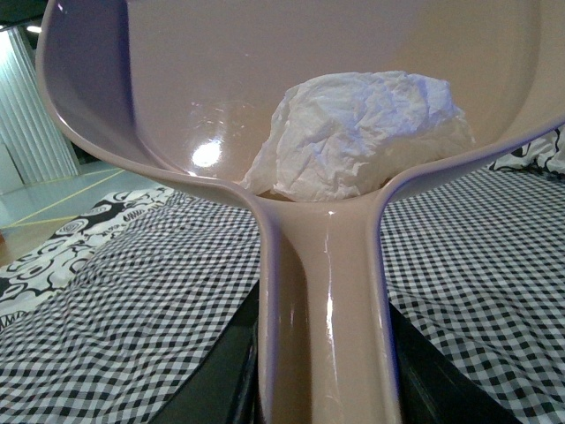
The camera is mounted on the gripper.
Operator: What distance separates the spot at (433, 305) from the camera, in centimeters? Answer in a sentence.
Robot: The estimated depth of the spot at (433, 305) from the camera is 56.6 centimeters.
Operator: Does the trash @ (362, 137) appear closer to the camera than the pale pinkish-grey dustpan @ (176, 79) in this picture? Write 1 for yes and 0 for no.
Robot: 1
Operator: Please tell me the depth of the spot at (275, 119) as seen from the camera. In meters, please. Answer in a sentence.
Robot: The spot at (275, 119) has a depth from the camera of 0.135 meters.
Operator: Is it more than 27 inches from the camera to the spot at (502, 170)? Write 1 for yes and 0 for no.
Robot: 1
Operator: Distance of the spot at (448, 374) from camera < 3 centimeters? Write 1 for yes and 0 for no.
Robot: 0
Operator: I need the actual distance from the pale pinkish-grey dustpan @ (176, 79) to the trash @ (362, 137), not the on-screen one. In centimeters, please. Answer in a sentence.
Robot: distance from the pale pinkish-grey dustpan @ (176, 79) to the trash @ (362, 137) is roughly 12.5 centimeters
